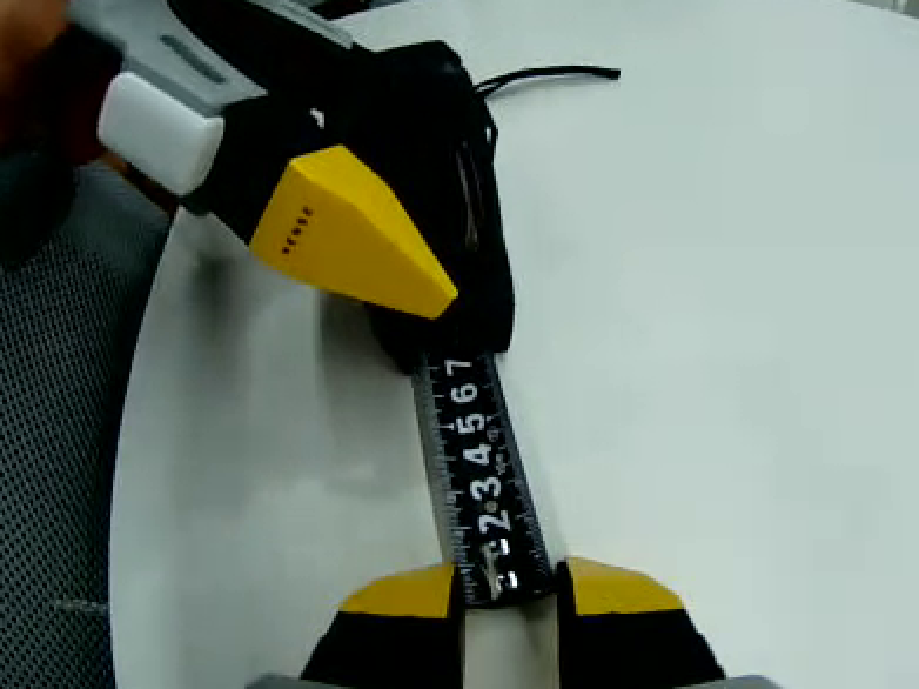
In reality, the tape measure seen at (485, 502) is 26 millimeters wide.
The tape measure seen at (485, 502) lies at roughly 127 millimeters from the camera.
